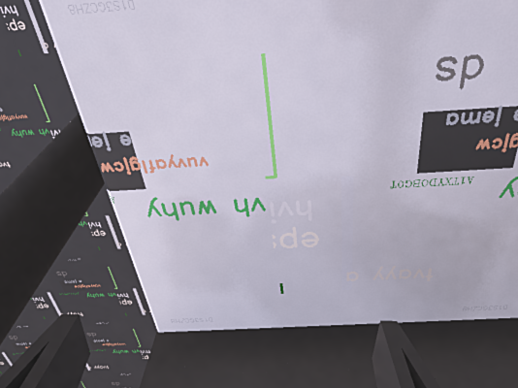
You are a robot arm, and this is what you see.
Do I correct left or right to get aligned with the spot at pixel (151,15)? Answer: Looks like left.
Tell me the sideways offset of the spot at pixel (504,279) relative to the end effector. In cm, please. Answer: My estimate is 12.9 centimetres to the right.
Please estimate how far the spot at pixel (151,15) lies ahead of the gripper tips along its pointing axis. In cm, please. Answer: Looks like 9.0 centimetres.
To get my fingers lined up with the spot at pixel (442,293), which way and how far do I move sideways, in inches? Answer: About 3.9 inches to the right.
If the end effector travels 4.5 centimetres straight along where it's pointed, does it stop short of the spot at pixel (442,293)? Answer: yes
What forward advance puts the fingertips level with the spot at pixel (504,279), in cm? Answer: Around 9.1 centimetres forward.
